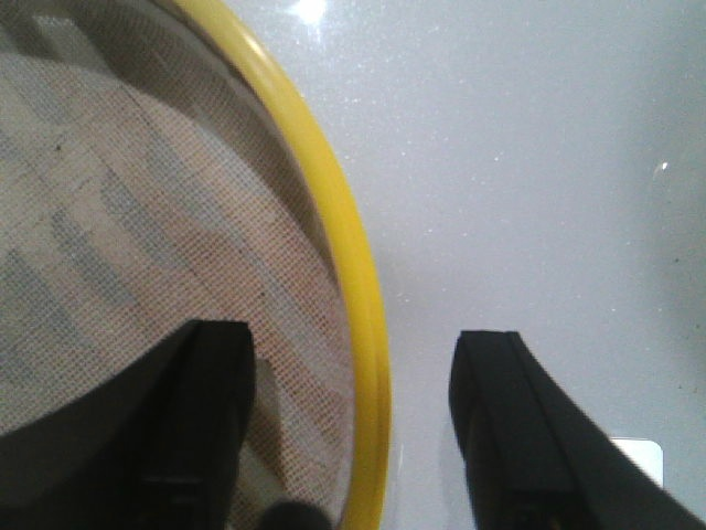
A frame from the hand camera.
**What depth would a depth sensor at the camera report for the surface at x=44, y=262 (cm)? Just the number.**
14.2

**Taking depth into account, what's the distance between the surface at x=151, y=473 and the surface at x=122, y=169 (cm)? Just the number.**
9.2

**Looking at this photo, what's the depth of the surface at x=151, y=473 (cm)? Just the number.**
7.5

**distance camera the surface at x=306, y=322
In cm, please. Just the number.**
14.0

**Need depth of the surface at x=122, y=169 from the camera. In cm, please. Just the number.**
14.5

**Camera-to-surface at x=120, y=300 range (cm)? Just the number.**
14.2

**So how far is the surface at x=306, y=322 from the surface at x=114, y=63 (cm)? Just the number.**
8.6

**Find out if the surface at x=10, y=150 is farther than 6 cm from the camera
(yes/no)**
yes

